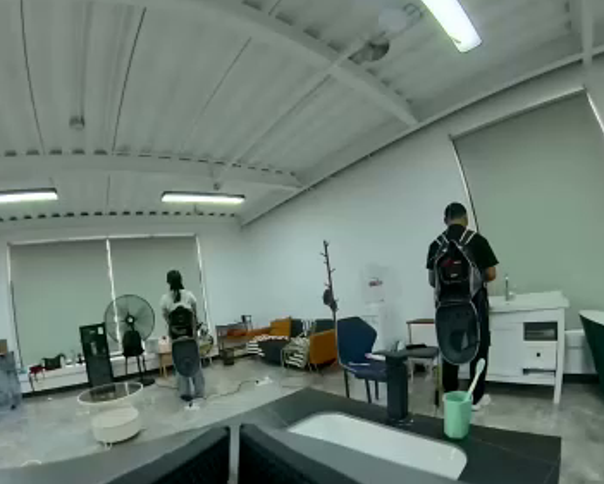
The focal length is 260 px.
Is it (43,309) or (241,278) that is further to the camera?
(241,278)

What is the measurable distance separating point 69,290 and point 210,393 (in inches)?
114.62

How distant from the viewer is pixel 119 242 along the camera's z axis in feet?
12.460

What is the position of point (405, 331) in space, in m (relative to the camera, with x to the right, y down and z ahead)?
(1.282, 1.021, 3.044)

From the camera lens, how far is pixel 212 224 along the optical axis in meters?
4.968

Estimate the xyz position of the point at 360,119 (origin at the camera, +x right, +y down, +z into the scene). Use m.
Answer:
(0.682, -1.363, 2.960)

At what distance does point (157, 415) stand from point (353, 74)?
359.7 centimetres

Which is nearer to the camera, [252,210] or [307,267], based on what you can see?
[307,267]

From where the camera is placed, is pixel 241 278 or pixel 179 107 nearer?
pixel 179 107

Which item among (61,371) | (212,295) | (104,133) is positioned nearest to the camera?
(104,133)

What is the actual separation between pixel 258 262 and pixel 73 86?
13.580ft

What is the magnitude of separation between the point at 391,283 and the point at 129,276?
13.314ft

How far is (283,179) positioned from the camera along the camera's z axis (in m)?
3.831

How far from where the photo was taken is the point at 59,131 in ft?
5.511

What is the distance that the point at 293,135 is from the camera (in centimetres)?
300.5

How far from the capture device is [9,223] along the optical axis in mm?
2473

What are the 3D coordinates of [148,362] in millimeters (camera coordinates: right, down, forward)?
(-2475, 1947, 3447)

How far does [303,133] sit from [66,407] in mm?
4501

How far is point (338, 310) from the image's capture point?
3758 mm

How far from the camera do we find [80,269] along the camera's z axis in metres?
3.237

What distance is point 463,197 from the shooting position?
2741 mm

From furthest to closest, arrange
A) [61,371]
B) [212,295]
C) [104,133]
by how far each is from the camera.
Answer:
[212,295], [61,371], [104,133]

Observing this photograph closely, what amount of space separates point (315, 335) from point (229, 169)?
2.385 m
